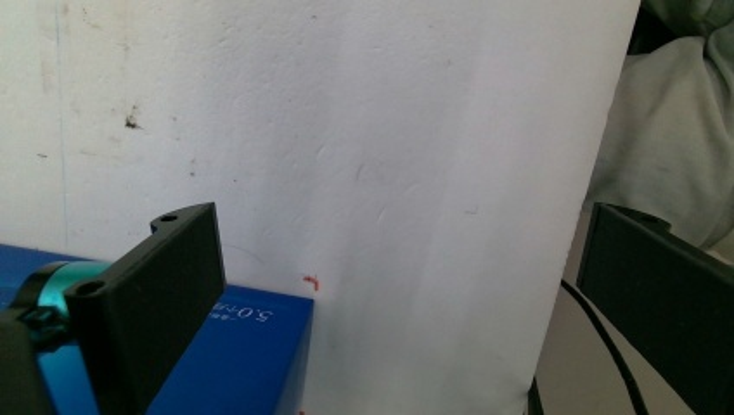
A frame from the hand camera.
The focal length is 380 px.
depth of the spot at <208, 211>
0.094 metres
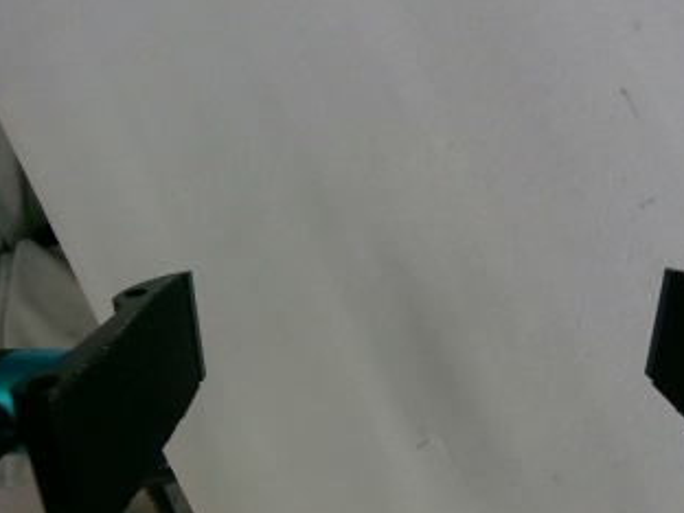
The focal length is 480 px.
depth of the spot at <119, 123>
0.216 metres
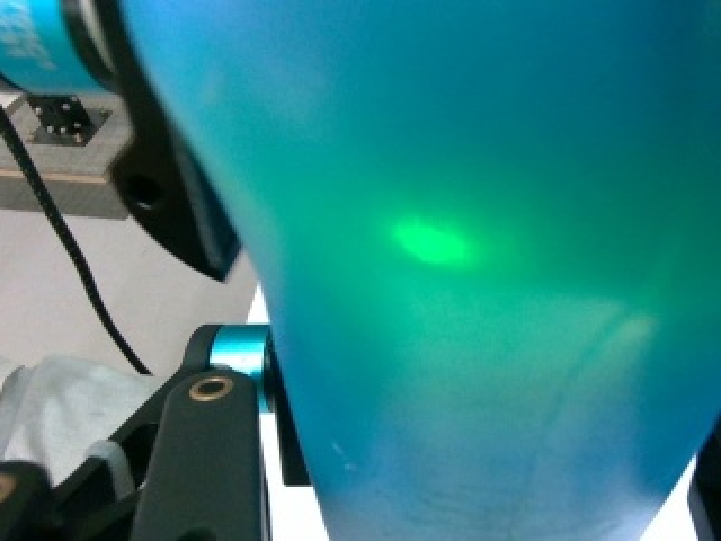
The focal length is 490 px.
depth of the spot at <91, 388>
0.397 metres
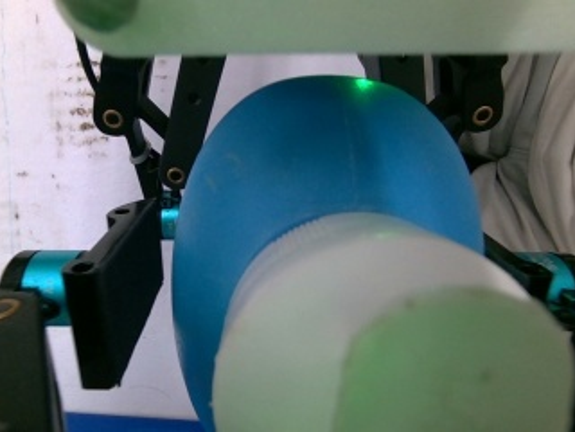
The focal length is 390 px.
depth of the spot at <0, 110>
0.267 metres
